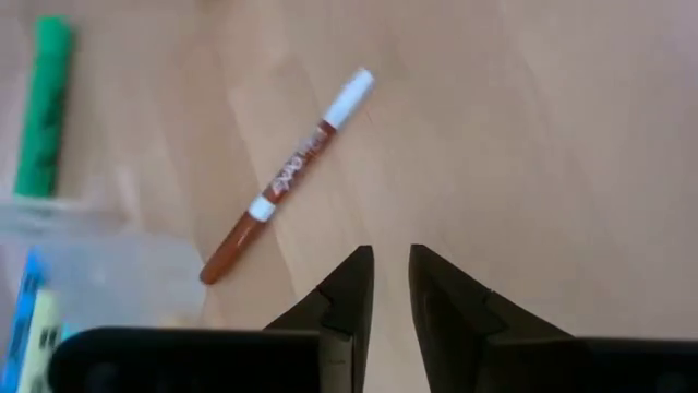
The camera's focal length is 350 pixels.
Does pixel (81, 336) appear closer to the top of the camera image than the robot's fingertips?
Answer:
no
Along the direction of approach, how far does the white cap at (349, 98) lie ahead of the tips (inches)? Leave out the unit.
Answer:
3.3
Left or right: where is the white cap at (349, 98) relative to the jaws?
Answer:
left
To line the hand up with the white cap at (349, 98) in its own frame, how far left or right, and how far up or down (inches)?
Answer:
0.5 left; 1.7 up
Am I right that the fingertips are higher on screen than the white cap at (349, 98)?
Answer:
no
